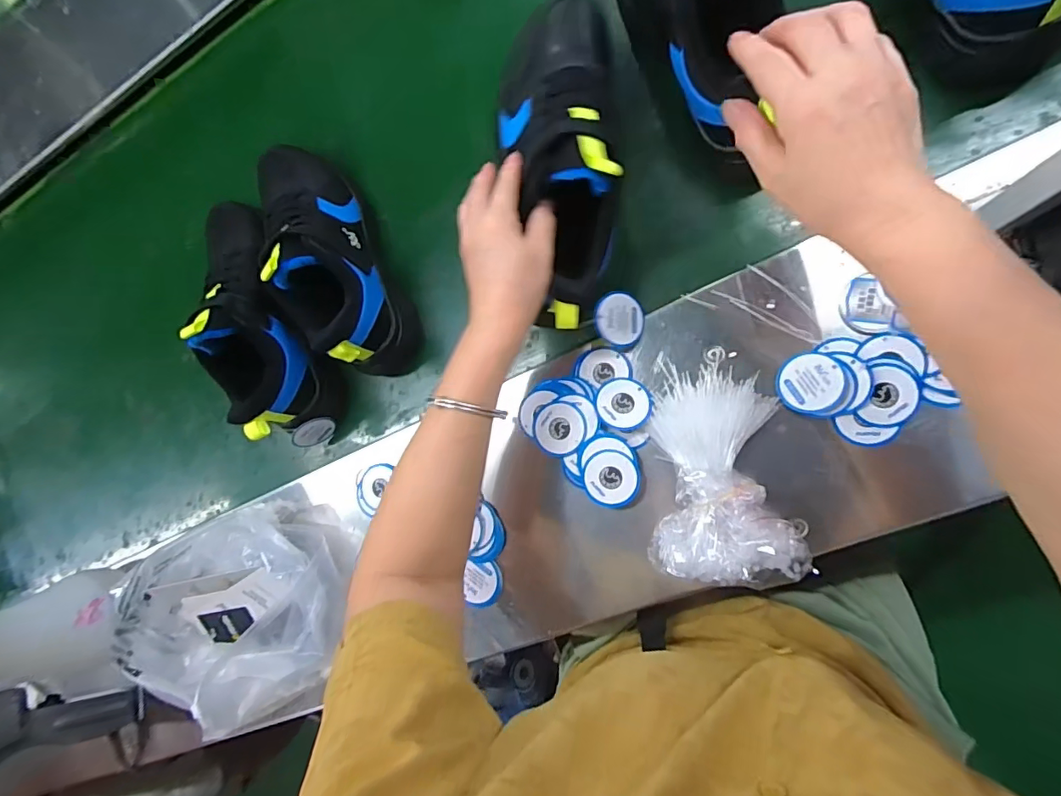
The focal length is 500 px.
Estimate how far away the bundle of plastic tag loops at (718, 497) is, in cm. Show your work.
Edges: (723, 351), (723, 586)
Real size across the view ~ 19.2 cm
Size in the image = 586 - 351 = 235 px
Depth = focal length * real size / size in the image = 500 * 19.2 / 235 = 40.9 cm
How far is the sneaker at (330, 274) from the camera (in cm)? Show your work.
Edges: (271, 147), (384, 376)
Real size across the view ~ 26.7 cm
Size in the image = sqrt((384 - 271)**2 + (376 - 147)**2) = 255 px
Depth = focal length * real size / size in the image = 500 * 26.7 / 255 = 52.4 cm
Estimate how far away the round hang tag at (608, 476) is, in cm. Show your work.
Edges: (582, 479), (641, 479)
Real size across the view ~ 5.1 cm
Size in the image = 641 - 582 = 59 px
Depth = focal length * real size / size in the image = 500 * 5.1 / 59 = 43.2 cm
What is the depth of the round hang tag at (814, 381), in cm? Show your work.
Edges: (776, 386), (852, 386)
Real size across the view ~ 6.1 cm
Size in the image = 852 - 776 = 76 px
Depth = focal length * real size / size in the image = 500 * 6.1 / 76 = 40.1 cm
